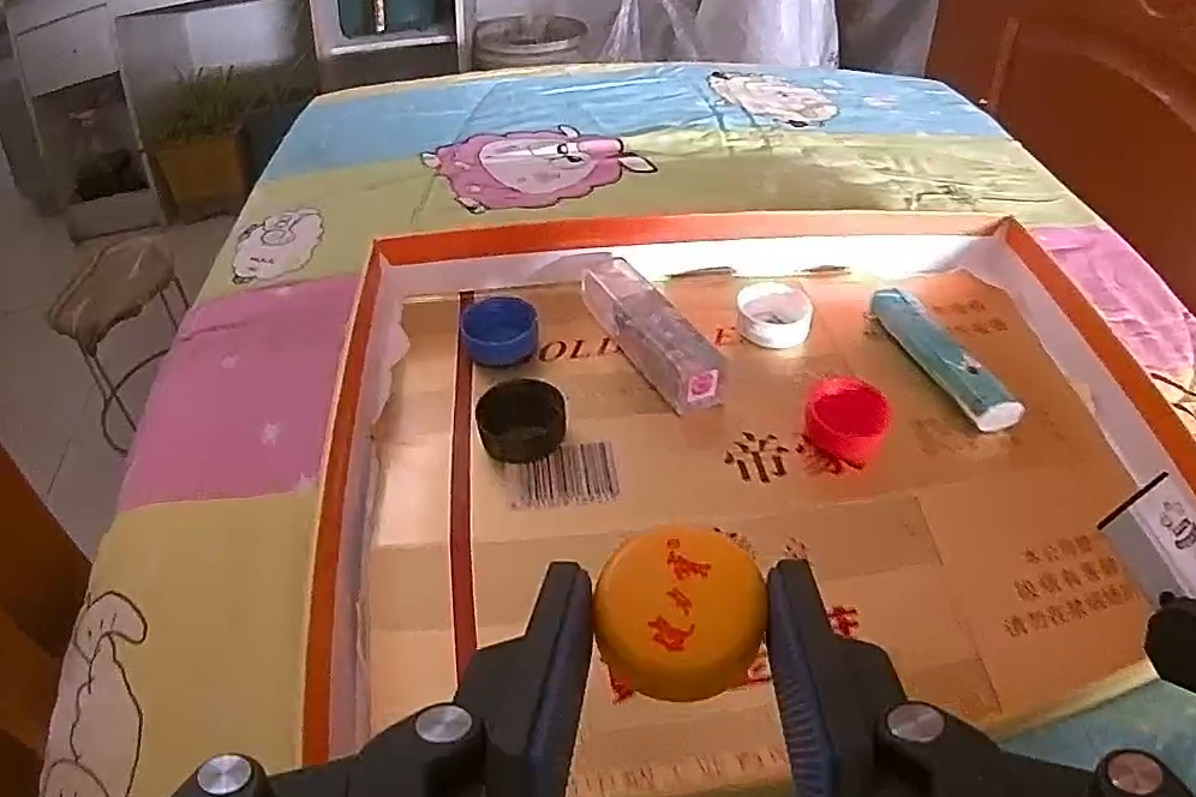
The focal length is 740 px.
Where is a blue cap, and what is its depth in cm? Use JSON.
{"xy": [498, 325], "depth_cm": 27.8}
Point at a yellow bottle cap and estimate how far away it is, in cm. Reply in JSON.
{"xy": [679, 595], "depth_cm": 11.7}
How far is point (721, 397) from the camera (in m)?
0.26
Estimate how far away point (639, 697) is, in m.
0.19
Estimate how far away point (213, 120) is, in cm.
145.3
